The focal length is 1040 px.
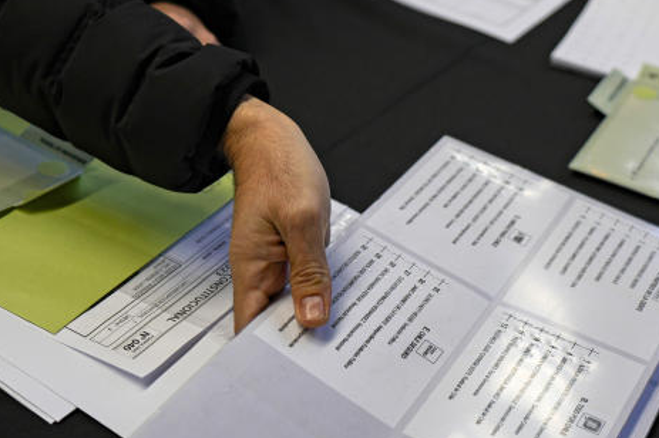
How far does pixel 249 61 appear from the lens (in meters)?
0.69

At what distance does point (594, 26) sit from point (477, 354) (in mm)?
492

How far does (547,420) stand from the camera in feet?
1.95

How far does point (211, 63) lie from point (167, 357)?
0.64ft

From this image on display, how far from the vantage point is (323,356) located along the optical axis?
23.8 inches

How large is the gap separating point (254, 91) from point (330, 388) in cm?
23

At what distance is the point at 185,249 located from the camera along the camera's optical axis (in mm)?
702

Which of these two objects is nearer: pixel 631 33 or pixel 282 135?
pixel 282 135

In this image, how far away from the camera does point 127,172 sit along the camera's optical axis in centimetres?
70

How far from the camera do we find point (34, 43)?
2.25 ft

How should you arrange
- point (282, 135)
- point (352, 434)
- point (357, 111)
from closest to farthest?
1. point (352, 434)
2. point (282, 135)
3. point (357, 111)

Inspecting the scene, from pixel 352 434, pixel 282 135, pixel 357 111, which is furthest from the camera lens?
pixel 357 111

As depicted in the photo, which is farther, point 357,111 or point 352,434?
point 357,111

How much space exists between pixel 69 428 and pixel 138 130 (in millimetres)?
197

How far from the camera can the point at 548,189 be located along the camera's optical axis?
0.78 meters

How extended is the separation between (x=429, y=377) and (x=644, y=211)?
10.5 inches

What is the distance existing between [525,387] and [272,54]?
44cm

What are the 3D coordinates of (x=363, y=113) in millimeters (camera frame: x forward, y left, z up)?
(872, -29, 89)

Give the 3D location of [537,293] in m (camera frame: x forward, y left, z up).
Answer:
(0.68, -0.14, -0.05)

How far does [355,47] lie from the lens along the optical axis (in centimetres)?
96

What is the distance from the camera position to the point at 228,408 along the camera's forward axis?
560 mm

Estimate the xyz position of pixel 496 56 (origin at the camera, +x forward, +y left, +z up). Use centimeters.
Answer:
(96, -15, 15)
